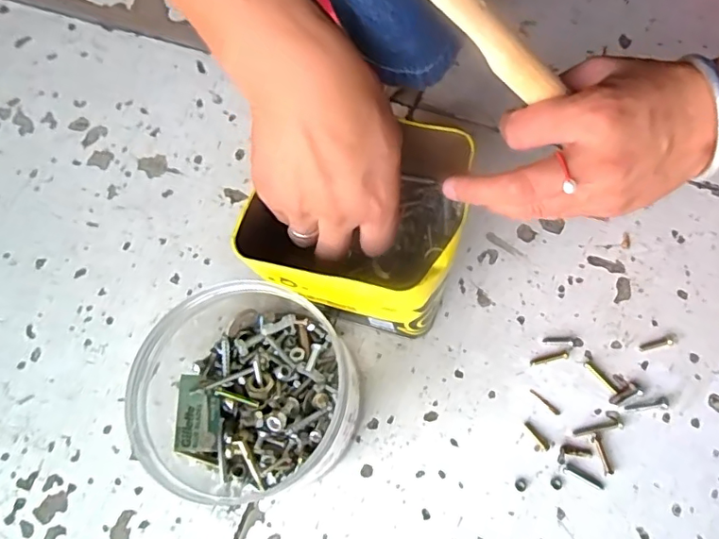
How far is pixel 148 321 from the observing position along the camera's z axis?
40.4 centimetres

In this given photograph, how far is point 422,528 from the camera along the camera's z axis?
0.332 m

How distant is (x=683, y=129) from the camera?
0.252m

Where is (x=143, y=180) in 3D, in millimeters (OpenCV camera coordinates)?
(-166, -70, 444)

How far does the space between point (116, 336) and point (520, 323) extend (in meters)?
0.282

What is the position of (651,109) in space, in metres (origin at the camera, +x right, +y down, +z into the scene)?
(0.142, -0.078, 0.248)

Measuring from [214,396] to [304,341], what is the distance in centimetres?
6.4

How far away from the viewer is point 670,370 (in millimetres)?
338

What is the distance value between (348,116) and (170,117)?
9.88 inches

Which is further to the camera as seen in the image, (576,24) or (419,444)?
(576,24)

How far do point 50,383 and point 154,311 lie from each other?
0.081 meters

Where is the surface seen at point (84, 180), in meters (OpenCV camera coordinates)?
(-0.211, -0.070, 0.450)

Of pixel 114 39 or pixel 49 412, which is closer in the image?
pixel 49 412

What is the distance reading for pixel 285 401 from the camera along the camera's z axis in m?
0.353

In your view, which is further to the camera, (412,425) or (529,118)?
(412,425)

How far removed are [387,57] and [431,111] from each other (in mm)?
140

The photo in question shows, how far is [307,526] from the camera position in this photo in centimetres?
34.4

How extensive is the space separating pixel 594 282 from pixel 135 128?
0.378 metres

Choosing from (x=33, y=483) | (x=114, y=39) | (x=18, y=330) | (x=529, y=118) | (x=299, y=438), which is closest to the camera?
(x=529, y=118)

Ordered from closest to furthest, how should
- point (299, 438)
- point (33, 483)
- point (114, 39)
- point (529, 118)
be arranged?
point (529, 118), point (299, 438), point (33, 483), point (114, 39)

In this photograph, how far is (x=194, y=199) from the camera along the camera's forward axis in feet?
1.415

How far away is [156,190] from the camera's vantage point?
439mm

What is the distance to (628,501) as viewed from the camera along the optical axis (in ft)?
1.045
